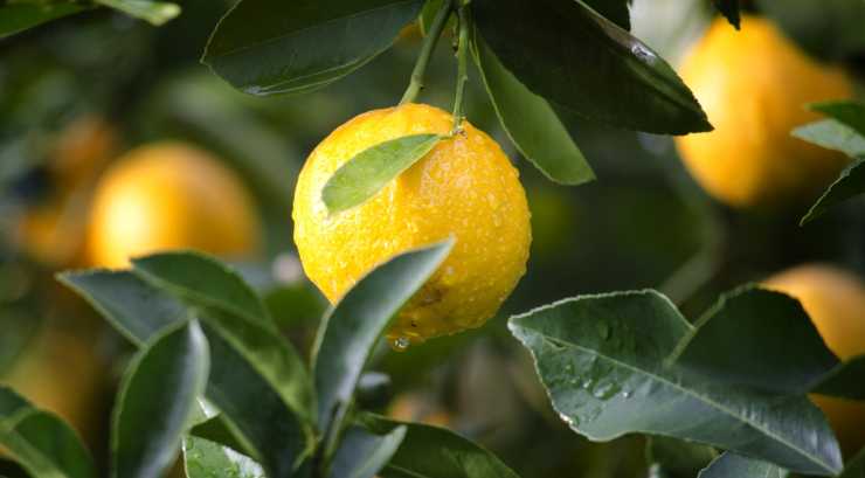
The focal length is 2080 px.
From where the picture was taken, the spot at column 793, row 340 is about 53.4 cm away.
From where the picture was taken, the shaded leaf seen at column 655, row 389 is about 55.1 cm away.
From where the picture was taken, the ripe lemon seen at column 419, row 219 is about 56.5 cm away.
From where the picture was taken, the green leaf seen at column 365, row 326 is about 52.5 cm away.
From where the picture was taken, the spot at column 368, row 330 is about 52.3 cm away.
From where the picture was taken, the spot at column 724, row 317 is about 52.1 cm away.
